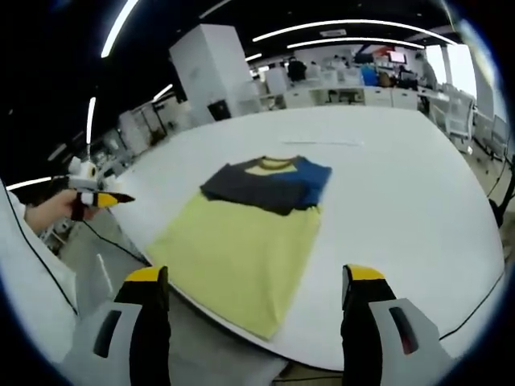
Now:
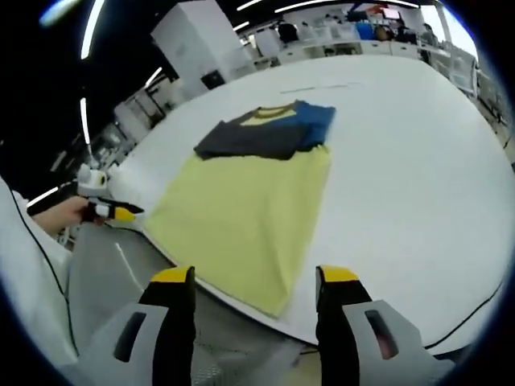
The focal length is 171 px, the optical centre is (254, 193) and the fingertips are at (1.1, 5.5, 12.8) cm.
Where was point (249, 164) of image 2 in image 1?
[250, 214]
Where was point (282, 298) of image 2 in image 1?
[273, 325]
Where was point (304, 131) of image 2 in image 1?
[302, 190]
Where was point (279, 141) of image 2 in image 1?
[280, 197]
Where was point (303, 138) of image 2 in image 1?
[301, 198]
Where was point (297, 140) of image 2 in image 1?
[295, 198]
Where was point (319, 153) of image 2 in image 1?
[312, 213]
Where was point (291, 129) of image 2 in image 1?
[291, 187]
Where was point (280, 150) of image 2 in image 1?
[280, 206]
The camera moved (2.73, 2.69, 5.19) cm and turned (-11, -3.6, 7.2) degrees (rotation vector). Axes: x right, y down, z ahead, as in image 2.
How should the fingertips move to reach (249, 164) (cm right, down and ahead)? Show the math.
Same point in image 1: (250, 214)
Lens distortion: small
Without the rotation = (250, 214) rotated by (11, 3.6, -7.2) degrees = (261, 181)
Parallax in y = 181 − 164 = 17 px
Pixels from centre = 181 − 193 = -12 px
Depth = (focal length × move down − pixels from centre × move ahead) ÷ parallax = (171 × 2.69 − (-12) × 5.19) ÷ 17 = (459.99 − (-62.28)) ÷ 17 = 522.27 ÷ 17 = 30.7 cm
Right of the camera = (x − centre x) × depth ÷ focal length = (249 − 254) × 30.7 ÷ 171 = -0.9 cm
Down from the camera = (y − centre y) × depth ÷ focal length = (164 − 193) × 30.7 ÷ 171 = -5.2 cm
Offset = (right, down, depth) − fingertips = (-0.9, -5.2, 30.7) − (1.1, 5.5, 12.8) = (-2.0, -10.7, 17.9) cm
Between the fingers? no
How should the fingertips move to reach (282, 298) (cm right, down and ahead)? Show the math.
Same point in image 1: (273, 325)
Lens distortion: too large to triangulate
Depth by eye ≈ 14.5 cm
Right of the camera ≈ 2.7 cm
Down from the camera ≈ 10.4 cm
Offset = (right, down, depth) − fingertips = (2.7, 10.4, 14.5) − (1.1, 5.5, 12.8) = (1.6, 4.9, 1.7) cm
Between the fingers? no
